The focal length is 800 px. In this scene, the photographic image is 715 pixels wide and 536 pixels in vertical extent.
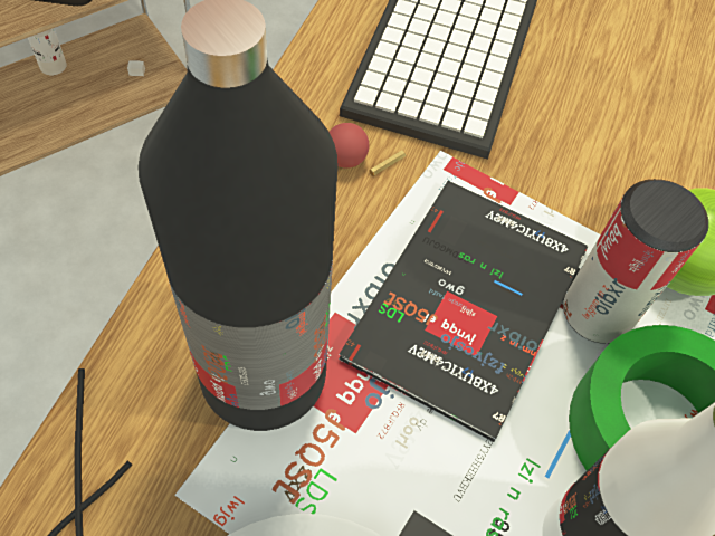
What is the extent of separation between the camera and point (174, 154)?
12.61 inches

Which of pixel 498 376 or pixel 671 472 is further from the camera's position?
pixel 498 376

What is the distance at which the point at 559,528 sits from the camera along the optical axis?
47.4cm

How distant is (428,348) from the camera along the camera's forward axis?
1.836 ft

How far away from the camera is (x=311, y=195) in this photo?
33.8 cm

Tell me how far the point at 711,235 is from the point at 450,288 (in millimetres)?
182

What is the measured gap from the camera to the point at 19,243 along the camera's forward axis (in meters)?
1.615

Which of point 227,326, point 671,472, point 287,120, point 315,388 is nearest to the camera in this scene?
point 287,120

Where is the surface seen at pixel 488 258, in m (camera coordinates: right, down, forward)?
(0.099, -0.007, 0.601)

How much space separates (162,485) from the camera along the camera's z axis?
0.511 m

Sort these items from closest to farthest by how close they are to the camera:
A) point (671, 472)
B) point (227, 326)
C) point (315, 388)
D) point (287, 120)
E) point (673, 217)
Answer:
point (287, 120), point (671, 472), point (227, 326), point (673, 217), point (315, 388)

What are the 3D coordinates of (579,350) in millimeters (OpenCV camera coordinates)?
(160, 59, 576)

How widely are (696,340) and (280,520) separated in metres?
0.296

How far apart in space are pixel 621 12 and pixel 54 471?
0.635 metres

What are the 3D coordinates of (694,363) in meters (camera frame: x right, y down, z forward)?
(0.223, 0.063, 0.529)

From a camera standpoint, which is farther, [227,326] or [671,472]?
[227,326]

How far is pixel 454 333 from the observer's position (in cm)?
56.7

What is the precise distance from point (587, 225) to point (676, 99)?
170 mm

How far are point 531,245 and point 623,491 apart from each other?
10.20 inches

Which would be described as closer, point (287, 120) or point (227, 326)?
point (287, 120)

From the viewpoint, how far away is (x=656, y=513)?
0.370m

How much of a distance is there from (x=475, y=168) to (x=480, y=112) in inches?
1.93

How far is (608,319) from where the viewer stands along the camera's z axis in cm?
54.6
